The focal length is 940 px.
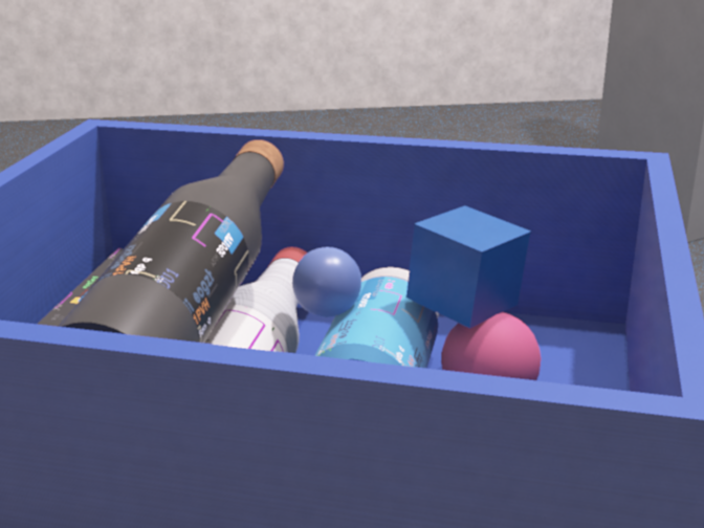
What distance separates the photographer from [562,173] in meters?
0.605

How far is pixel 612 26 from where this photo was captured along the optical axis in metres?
2.455

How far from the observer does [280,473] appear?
1.278 ft

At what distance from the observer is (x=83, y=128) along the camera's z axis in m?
0.662

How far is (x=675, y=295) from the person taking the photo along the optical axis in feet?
1.383

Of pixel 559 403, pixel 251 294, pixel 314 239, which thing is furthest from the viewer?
pixel 314 239

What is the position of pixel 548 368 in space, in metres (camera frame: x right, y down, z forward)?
(0.122, 0.065, 0.589)

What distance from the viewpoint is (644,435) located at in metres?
0.343

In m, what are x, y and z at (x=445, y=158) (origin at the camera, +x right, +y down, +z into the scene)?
(0.061, -0.069, 0.618)

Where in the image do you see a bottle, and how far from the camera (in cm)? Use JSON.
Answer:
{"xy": [185, 256], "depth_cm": 46.0}

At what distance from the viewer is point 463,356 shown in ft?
1.714

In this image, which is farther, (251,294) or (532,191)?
(532,191)

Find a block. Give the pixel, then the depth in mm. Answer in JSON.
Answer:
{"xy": [467, 265], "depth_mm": 507}

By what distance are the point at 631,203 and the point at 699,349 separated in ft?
0.782

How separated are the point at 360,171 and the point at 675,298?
10.52 inches

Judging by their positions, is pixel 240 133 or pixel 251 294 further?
pixel 240 133

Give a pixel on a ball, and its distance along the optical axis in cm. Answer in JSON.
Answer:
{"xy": [327, 282], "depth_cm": 51.9}

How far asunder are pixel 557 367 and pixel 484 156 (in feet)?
0.466

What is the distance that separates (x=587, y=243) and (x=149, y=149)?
30.8 centimetres

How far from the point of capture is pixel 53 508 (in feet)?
1.407
